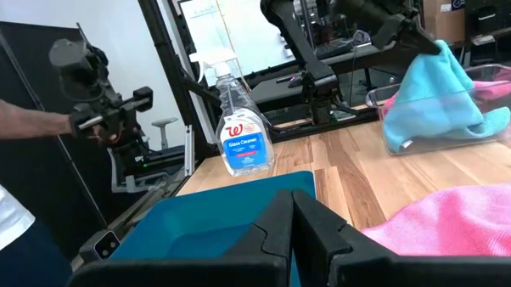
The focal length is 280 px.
Question: The pink cloth located at (470,221) is on the left or the right of the end effector?
Answer: It's right for the pink cloth located at (470,221).

Question: Is the fingertip distance to the blue cloth located at (435,111) shorter than 110 centimetres? (Y/N)
Answer: Y

Question: What is the depth gap between the gripper fingertips and the pink cloth located at (470,221), along the approach direction only (cm)?
Answer: 14.7 centimetres forward.

